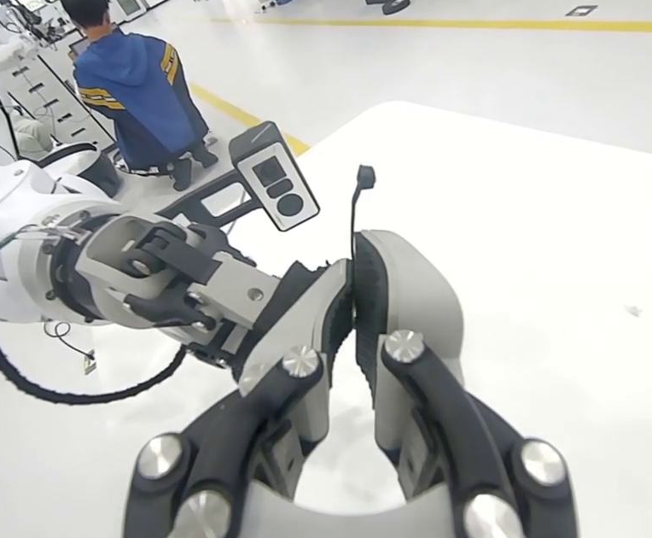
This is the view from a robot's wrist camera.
**Tell me the distance from the viewpoint to the spot at pixel (26, 517). No need to be exact.**
133 cm.

**dist the spot at pixel (282, 266) to the spot at pixel (75, 172)? No need to be exact.**
263 cm.

**what is distance of the spot at pixel (555, 418) to the camera
No need to be exact.**
25 cm.

**I need to know which of the spot at pixel (75, 172) and the spot at pixel (515, 239) is farther from the camera.**
The spot at pixel (75, 172).

**Is the spot at pixel (241, 462) at a shallower depth than the spot at pixel (282, 266)? (Y/N)**
Y.

**From where this photo was taken, how far away is the spot at pixel (282, 108)? No need to be exact.**
269 cm.

**Using depth, how far is the spot at pixel (515, 239) from the spot at pixel (241, 462)? No need to be exact.**
36 cm.

